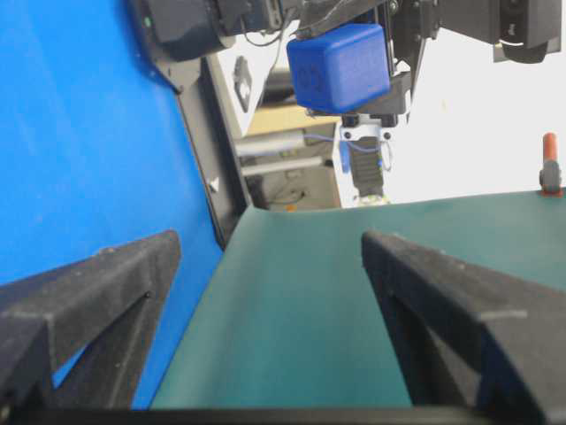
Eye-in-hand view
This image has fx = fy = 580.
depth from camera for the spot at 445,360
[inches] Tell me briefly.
Close to 4.8 inches.
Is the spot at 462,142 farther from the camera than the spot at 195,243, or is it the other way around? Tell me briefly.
Farther: the spot at 462,142
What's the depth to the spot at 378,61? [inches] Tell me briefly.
I'd estimate 12.7 inches.
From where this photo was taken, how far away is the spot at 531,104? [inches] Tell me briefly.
It's about 112.5 inches away.
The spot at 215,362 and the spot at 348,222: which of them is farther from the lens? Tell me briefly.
The spot at 348,222 is further.
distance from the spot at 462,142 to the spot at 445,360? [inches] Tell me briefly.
Approximately 119.4 inches.
